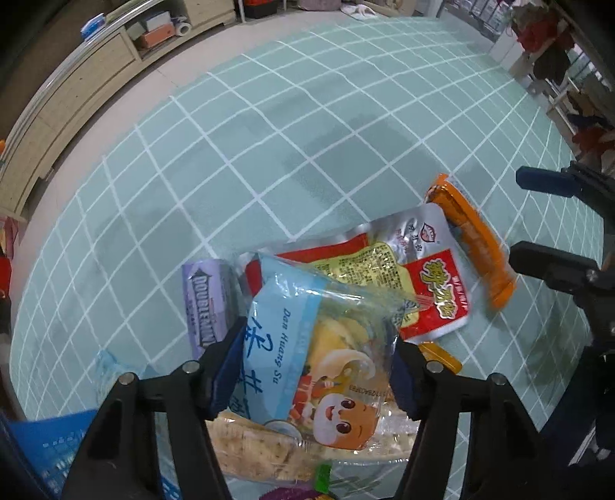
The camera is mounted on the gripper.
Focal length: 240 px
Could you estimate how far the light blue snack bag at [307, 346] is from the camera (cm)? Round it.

10

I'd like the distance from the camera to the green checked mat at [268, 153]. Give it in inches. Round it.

6

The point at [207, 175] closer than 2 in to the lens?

nope

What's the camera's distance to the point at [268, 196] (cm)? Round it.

14

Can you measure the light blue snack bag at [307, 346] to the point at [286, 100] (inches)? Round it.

7

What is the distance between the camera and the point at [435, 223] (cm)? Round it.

14

